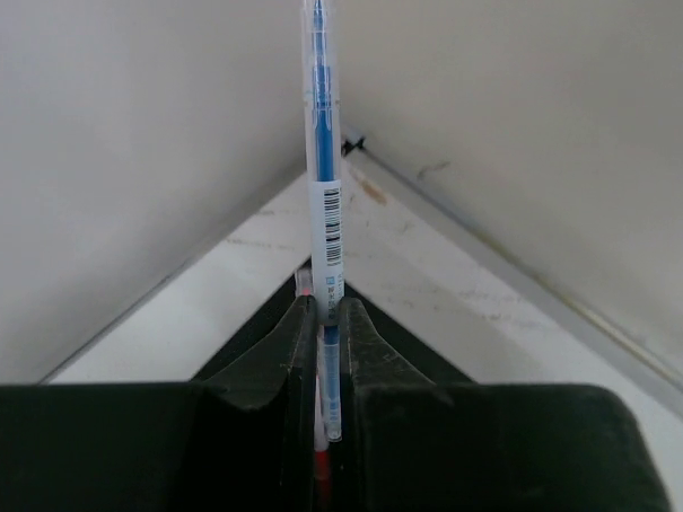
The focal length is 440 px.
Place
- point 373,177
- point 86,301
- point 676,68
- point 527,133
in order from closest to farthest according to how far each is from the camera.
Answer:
point 676,68, point 527,133, point 86,301, point 373,177

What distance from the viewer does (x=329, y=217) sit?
129mm

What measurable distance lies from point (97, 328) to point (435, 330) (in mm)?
273

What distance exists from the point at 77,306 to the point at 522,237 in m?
0.35

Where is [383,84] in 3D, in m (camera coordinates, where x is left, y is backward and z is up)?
(-0.034, -0.357, 0.140)

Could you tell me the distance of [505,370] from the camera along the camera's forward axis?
32.2 centimetres

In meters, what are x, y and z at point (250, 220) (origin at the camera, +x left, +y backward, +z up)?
(0.077, -0.377, 0.030)

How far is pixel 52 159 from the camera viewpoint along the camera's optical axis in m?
0.26

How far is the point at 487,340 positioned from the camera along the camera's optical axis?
333 mm

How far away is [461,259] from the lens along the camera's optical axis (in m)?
0.36

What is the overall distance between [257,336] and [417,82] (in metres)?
0.23

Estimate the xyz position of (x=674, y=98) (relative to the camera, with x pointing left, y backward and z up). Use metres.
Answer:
(-0.160, -0.207, 0.076)

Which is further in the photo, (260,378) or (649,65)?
(649,65)

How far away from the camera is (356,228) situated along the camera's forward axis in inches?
14.75

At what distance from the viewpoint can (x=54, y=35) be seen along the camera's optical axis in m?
0.22

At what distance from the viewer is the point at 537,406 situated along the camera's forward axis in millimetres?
33

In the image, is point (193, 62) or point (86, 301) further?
point (86, 301)

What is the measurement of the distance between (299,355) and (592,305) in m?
0.33

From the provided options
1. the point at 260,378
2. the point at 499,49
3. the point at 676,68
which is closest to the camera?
the point at 260,378

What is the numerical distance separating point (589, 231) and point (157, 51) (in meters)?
0.30

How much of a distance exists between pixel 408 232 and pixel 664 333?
0.20 m

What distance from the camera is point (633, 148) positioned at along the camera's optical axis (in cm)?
23.7

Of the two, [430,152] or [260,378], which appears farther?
[430,152]
